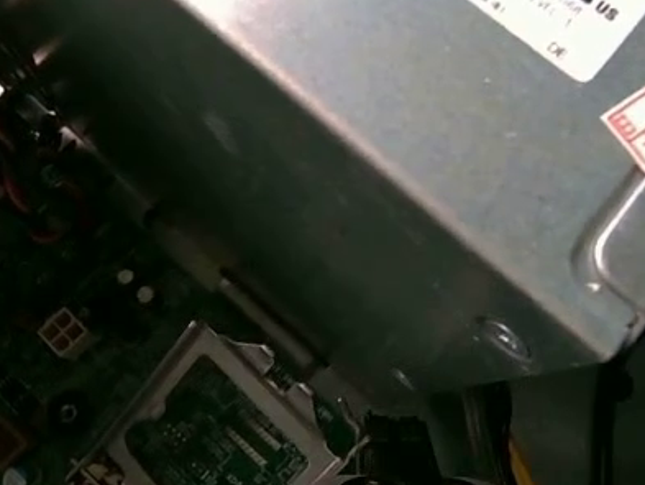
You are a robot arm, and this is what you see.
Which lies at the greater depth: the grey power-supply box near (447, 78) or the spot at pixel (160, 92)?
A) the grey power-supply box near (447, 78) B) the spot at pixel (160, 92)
B)
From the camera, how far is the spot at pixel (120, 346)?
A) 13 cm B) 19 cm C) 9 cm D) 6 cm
B)
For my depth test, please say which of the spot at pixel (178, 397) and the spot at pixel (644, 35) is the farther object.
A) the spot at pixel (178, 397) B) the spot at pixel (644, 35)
A)
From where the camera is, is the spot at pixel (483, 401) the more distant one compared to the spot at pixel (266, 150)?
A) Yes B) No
A)
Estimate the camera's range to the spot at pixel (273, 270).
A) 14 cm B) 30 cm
A)
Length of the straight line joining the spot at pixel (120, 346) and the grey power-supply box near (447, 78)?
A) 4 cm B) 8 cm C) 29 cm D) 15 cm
D)
